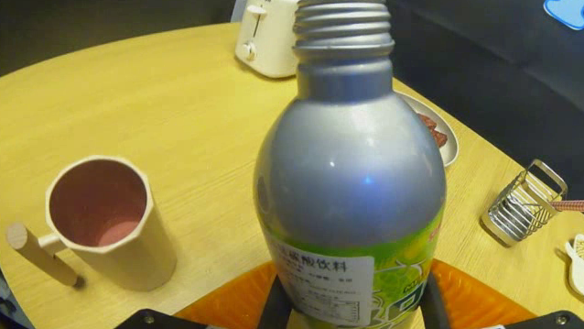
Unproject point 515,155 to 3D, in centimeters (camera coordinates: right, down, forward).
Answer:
(48.8, -1.6, 52.9)

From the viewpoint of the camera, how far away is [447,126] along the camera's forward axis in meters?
0.418

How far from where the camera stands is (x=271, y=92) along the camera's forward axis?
484 mm

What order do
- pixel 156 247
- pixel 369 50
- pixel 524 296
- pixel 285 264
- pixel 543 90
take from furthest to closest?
pixel 543 90
pixel 524 296
pixel 156 247
pixel 285 264
pixel 369 50

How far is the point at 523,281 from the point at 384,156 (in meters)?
0.365

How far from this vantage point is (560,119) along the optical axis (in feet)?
1.399

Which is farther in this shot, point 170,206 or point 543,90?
point 543,90

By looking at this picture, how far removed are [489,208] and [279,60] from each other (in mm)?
428

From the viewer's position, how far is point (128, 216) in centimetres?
26.1

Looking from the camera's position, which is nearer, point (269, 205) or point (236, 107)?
point (269, 205)

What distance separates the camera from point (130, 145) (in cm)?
37.0

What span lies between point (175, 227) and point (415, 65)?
2.077 feet

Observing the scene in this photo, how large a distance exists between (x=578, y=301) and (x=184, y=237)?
20.34 inches

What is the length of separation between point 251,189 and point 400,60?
544mm

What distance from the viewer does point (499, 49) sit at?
47.1 centimetres

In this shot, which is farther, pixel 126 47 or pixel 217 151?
pixel 126 47

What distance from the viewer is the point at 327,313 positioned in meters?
0.102

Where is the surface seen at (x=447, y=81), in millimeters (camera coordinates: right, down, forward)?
(345, -217, 587)

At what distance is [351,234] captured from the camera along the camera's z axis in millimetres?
75

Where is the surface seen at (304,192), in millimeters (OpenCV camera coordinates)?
(3, 8, 76)

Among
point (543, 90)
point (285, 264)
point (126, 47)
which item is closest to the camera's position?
point (285, 264)

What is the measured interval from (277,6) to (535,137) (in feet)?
1.961

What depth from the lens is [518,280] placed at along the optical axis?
0.267 m
